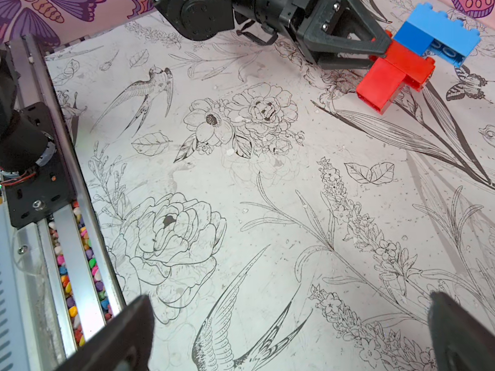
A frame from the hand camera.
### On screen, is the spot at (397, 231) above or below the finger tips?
above

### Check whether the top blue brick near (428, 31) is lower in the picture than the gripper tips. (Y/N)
N

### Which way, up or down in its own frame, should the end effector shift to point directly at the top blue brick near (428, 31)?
up

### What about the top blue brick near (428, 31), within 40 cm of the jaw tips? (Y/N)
Y

